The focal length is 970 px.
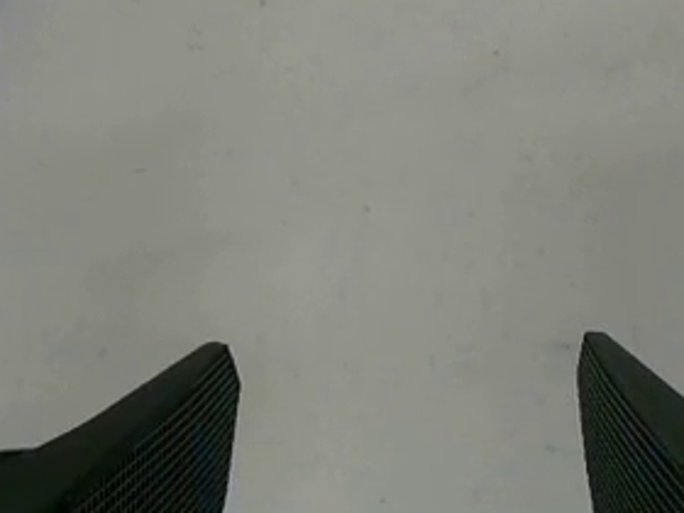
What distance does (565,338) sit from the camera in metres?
0.311

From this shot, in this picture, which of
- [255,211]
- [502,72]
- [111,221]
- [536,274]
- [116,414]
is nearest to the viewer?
[116,414]

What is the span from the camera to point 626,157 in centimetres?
31.6

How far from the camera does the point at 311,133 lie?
405 millimetres

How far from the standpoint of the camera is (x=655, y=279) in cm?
29.8

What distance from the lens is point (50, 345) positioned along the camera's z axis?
1.531 feet

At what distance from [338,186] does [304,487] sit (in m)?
0.117

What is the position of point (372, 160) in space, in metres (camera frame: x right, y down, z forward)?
(0.013, -0.038, 0.381)

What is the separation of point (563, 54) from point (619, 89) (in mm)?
28

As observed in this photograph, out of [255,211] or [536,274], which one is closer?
[536,274]

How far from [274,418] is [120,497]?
0.276 m

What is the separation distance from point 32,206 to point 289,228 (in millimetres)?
175

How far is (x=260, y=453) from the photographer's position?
1.228 feet

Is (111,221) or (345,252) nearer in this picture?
(345,252)

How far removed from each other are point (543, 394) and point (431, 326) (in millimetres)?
51

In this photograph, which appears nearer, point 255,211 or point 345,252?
point 345,252

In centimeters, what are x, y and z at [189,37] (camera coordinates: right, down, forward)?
(-7.3, -10.6, 47.1)

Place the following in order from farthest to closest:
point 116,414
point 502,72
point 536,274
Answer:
point 502,72 > point 536,274 > point 116,414

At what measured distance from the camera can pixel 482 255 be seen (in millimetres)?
339

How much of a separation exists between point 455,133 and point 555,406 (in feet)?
0.369

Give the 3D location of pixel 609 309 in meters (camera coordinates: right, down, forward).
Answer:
(0.087, 0.017, 0.305)

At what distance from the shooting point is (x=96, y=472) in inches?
3.83

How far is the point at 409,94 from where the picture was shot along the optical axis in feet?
1.244
